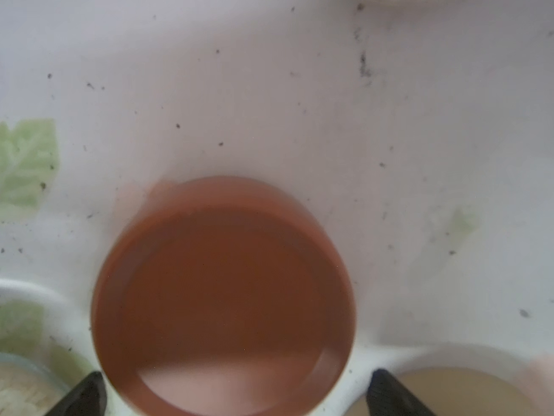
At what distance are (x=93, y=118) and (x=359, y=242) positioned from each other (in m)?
0.102

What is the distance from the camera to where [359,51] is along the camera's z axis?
9.3 cm

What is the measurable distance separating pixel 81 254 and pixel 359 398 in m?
0.123

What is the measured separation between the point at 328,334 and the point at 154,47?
0.336 feet

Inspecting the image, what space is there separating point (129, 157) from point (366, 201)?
8.4 cm

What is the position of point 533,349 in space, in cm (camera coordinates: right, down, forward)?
(9.2, 4.8, 11.7)

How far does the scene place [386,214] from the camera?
10.4 cm

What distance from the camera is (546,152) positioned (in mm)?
102

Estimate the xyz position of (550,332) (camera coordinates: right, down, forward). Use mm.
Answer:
(96, 42, 115)

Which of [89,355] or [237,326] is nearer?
[237,326]

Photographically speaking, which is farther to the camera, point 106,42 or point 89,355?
point 89,355

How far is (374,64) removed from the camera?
0.094 meters

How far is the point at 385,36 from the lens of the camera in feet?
0.305

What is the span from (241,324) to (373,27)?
9.3cm

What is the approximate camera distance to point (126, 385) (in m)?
0.083

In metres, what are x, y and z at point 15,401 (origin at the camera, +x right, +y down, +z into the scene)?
(-0.097, 0.067, 0.091)

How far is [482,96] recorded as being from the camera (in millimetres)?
98

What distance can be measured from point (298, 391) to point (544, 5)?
12.7cm

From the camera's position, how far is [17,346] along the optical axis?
108mm

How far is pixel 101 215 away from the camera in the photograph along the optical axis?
0.099 metres
